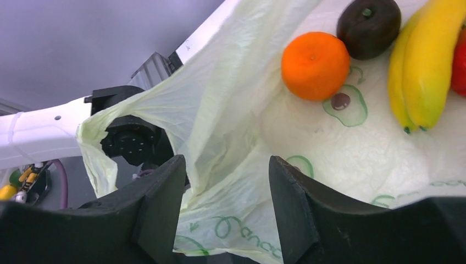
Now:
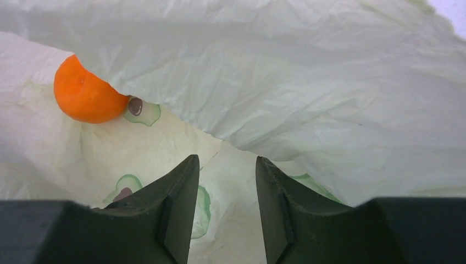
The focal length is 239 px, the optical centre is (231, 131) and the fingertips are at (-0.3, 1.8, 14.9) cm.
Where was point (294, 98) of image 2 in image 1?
out of view
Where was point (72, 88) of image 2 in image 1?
[301, 59]
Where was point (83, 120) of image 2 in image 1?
[293, 91]
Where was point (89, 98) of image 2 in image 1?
[317, 76]
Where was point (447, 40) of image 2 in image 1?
out of view
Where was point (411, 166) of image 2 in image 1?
out of view
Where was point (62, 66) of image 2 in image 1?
[302, 37]
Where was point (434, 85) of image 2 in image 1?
out of view
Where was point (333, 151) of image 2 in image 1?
out of view
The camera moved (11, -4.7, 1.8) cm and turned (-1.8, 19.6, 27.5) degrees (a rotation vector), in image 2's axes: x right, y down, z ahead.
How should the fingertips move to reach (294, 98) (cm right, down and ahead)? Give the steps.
In image 1: out of view, so can't triangulate
Estimated depth ≈ 21.4 cm
Right of the camera = (x − centre x) × depth / focal length = (294 − 231) × 21.4 / 239 = 5.6 cm
Down from the camera = (y − centre y) × depth / focal length = (98 − 131) × 21.4 / 239 = -3.0 cm
From the fingertips = (right, down, depth) − fingertips = (5.6, -3.0, 21.4) − (-0.3, 1.8, 14.9) = (5.9, -4.8, 6.5) cm
Would closing now pinch that exact spot? no
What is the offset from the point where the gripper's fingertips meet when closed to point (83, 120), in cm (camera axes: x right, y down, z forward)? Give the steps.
In image 1: (293, 91)
Lens distortion: small
Corrected for the turn = (293, 91) rotated by (1.8, -19.6, -27.5) degrees = (186, 79)
Parallax in x = 186 − 83 = 103 px
Pixels from centre = 186 − 231 = -45 px
Depth = (focal length × move right − pixels from centre × move ahead) / parallax = (239 × 11 − (-45) × 1.8) / 103 = (2629 − (-81)) / 103 = 2710 / 103 = 26.3 cm
Right of the camera = (x − centre x) × depth / focal length = (83 − 231) × 26.3 / 239 = -16.3 cm
Down from the camera = (y − centre y) × depth / focal length = (120 − 131) × 26.3 / 239 = -1.2 cm
From the fingertips = (right, down, depth) − fingertips = (-16.3, -1.2, 26.3) − (-0.3, 1.8, 14.9) = (-16.0, -3.0, 11.4) cm
Would closing now pinch that exact spot? no
